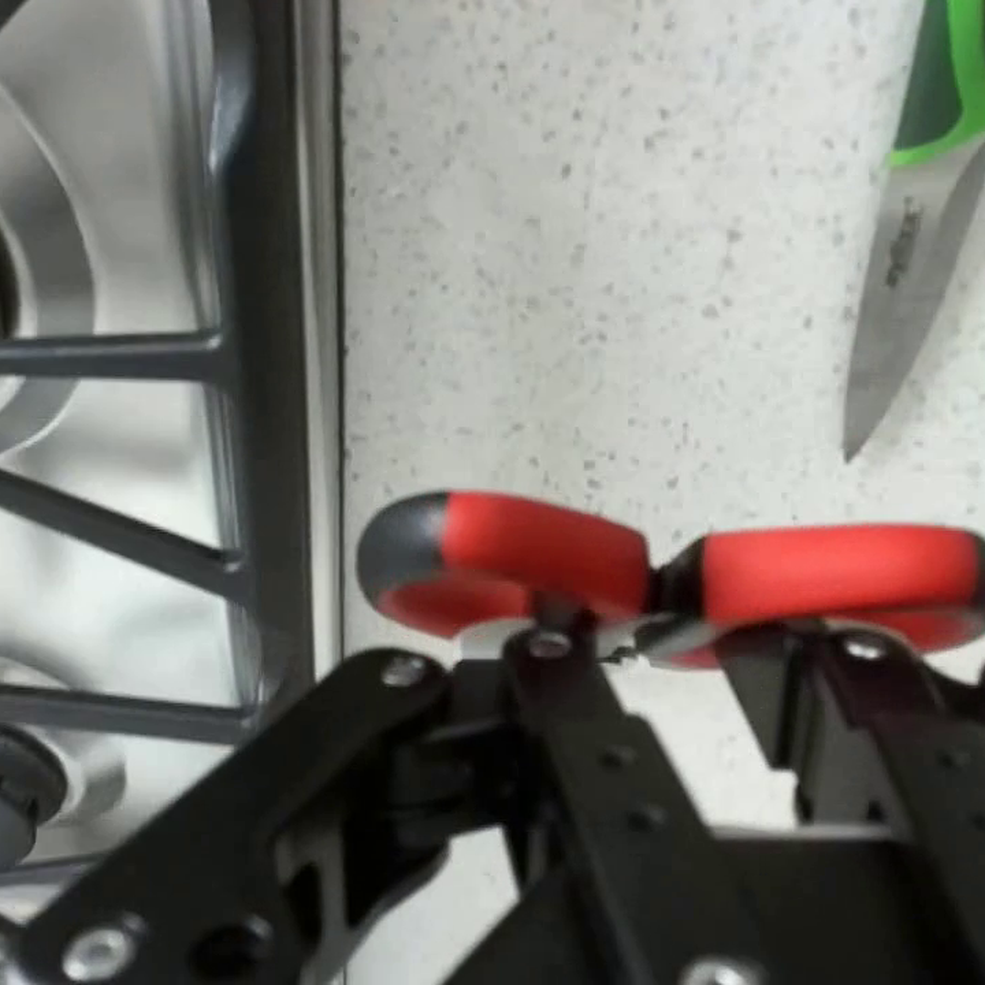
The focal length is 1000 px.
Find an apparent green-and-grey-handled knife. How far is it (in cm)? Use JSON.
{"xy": [961, 93], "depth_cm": 21.3}
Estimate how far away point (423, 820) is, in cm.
12.0
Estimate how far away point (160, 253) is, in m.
0.29
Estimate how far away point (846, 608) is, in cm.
13.4
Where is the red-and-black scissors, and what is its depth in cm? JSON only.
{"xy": [468, 556], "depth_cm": 13.9}
